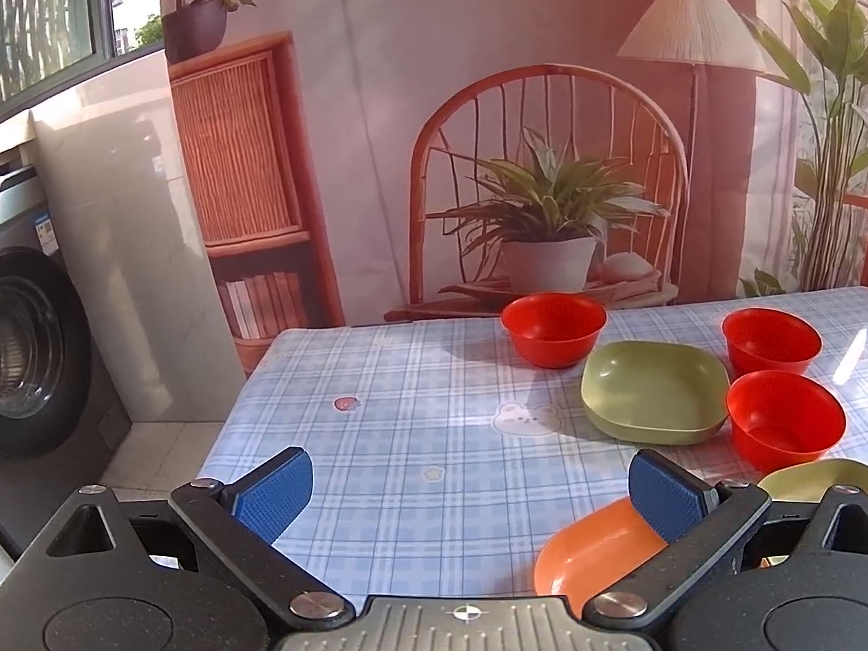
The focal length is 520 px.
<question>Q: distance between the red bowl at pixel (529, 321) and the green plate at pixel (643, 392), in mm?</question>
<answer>163 mm</answer>
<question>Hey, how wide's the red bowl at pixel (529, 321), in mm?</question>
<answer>106 mm</answer>
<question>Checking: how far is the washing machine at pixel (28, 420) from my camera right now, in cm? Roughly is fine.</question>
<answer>85 cm</answer>
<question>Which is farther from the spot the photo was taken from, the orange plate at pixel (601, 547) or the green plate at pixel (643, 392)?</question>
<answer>The green plate</answer>
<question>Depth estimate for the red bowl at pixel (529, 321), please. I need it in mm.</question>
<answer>601 mm</answer>
